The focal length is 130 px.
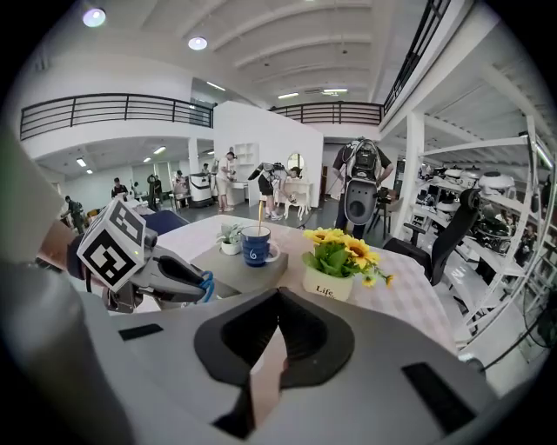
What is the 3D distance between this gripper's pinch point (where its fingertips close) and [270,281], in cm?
20.7

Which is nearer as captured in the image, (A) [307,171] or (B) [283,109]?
(A) [307,171]

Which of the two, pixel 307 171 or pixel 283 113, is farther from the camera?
pixel 283 113

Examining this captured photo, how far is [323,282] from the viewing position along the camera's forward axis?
0.27 m

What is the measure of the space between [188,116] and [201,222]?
5272 mm

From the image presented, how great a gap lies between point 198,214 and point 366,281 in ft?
12.55

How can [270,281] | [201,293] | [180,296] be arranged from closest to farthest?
[180,296] < [201,293] < [270,281]

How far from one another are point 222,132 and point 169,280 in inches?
205.67

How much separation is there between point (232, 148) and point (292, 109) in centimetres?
283.0

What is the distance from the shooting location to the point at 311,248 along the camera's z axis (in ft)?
1.70

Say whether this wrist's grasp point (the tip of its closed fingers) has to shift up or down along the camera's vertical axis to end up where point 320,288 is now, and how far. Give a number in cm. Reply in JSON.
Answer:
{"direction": "down", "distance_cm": 9.5}

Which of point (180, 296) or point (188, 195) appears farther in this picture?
point (188, 195)

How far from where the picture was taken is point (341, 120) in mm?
3626

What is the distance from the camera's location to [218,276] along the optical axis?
291mm

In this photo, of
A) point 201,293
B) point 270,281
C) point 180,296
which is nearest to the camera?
point 180,296

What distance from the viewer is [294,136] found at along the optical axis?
10.139ft

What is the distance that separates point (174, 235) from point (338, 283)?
2.431 ft

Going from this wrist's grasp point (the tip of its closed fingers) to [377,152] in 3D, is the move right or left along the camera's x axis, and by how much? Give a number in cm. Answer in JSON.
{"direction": "right", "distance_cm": 100.0}

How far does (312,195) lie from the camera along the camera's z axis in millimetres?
3513

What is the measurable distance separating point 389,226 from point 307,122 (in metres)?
4.27

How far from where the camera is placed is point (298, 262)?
1.419 feet

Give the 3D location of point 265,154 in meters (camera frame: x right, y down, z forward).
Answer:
(-0.386, -2.058, 3.565)

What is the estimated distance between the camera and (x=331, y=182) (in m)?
5.28

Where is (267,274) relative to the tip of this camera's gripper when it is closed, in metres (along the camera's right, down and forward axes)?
(-0.021, 0.069, 0.205)

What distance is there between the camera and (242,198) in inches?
171.08

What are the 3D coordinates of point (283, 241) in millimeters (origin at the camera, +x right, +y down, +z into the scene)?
(18, 72, 567)

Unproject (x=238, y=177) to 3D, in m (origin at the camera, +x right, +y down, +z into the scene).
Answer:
(-1.301, -1.523, 4.033)
